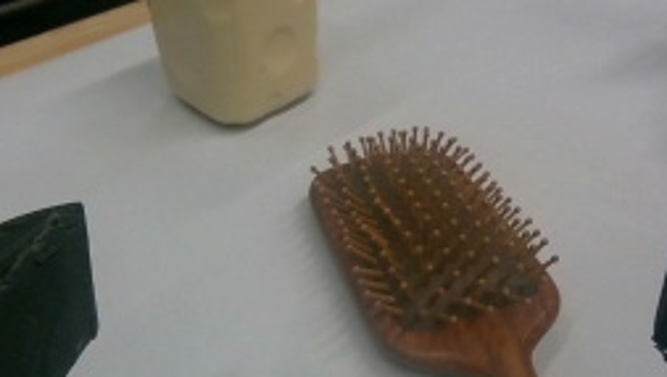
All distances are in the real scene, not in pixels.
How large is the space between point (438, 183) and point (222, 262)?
0.112m

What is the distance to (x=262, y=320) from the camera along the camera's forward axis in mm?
253

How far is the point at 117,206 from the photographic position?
0.312 meters

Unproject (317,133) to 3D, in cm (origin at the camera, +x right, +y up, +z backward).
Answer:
(-1.0, 3.4, -36.1)

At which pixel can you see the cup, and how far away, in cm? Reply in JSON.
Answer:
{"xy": [230, 6], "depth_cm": 30.8}

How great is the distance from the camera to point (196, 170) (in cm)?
33.6

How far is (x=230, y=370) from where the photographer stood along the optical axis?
23.4cm

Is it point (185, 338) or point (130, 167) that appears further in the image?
point (130, 167)

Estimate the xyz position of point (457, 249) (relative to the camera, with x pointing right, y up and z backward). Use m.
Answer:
(0.052, -0.026, -0.244)

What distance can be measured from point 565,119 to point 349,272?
197 mm

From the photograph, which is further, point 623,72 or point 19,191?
point 623,72

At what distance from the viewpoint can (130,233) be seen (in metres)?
0.296

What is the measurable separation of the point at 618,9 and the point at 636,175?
0.224m

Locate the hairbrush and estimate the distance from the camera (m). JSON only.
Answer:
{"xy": [436, 251], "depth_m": 0.243}

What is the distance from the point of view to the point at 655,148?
0.340 m

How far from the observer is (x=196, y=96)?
0.360 meters

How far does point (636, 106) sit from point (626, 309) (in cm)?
17.4

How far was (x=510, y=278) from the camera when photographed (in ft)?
0.785

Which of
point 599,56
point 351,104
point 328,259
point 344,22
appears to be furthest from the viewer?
point 344,22
